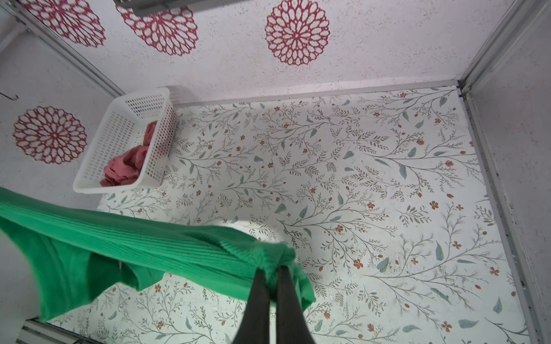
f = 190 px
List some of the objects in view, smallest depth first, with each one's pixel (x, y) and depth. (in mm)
1. red cloth: [125, 169], 588 mm
2. white plastic basket: [122, 127], 730 mm

